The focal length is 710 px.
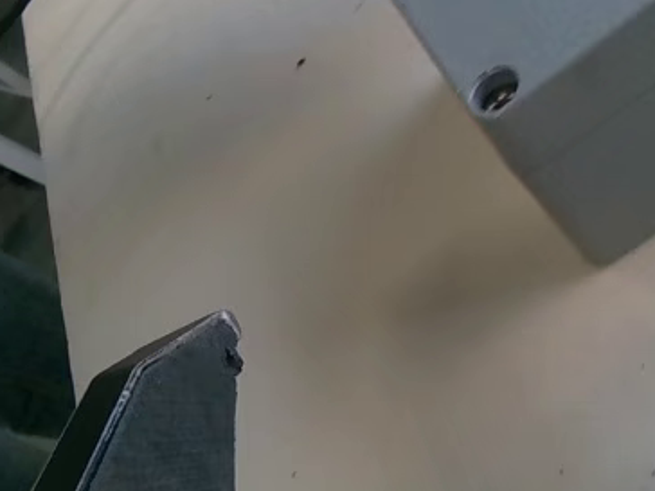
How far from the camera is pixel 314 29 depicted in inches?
10.11

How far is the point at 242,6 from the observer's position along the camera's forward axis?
0.295 m

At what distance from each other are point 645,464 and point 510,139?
7.0 centimetres

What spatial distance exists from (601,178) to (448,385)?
0.203 ft

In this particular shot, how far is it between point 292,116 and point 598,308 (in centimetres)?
13.1

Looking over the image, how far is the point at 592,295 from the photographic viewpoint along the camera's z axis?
150 millimetres

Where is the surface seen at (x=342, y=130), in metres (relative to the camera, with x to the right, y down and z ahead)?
(0.005, -0.036, 0.223)

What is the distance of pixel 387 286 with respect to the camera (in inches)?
7.28

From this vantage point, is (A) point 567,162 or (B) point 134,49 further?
(B) point 134,49

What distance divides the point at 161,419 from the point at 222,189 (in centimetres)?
17.0

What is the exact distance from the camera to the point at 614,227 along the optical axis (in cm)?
13.9

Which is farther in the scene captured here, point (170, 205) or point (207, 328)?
point (170, 205)

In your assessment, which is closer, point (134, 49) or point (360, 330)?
point (360, 330)

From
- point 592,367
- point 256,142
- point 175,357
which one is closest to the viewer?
point 175,357

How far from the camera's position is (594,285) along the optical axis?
0.151 metres

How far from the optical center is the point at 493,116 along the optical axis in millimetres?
107

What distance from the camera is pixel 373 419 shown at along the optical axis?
0.172 metres

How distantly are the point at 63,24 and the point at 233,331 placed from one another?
0.330m

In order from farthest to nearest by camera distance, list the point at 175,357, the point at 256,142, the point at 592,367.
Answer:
the point at 256,142, the point at 592,367, the point at 175,357

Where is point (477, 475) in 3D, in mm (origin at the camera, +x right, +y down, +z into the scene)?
(32, 50, 149)

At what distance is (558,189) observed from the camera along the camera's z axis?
0.126m

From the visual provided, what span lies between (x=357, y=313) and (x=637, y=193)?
81 mm

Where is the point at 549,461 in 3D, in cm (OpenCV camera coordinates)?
(4.6, 4.5, 14.1)
